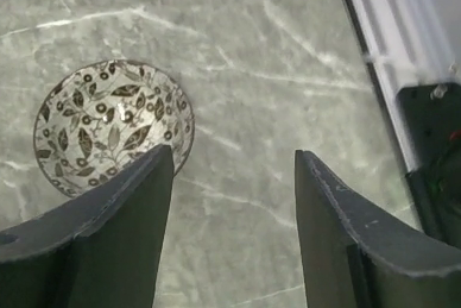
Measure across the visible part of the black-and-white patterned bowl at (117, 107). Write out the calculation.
Actual span ≈ 11.8 cm
Opposite edges: (33, 142), (191, 105)
Span in the image = √((191 - 33)² + (142 - 105)²) = 162 px
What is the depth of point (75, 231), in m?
0.080
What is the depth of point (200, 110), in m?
0.424
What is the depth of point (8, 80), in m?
0.417
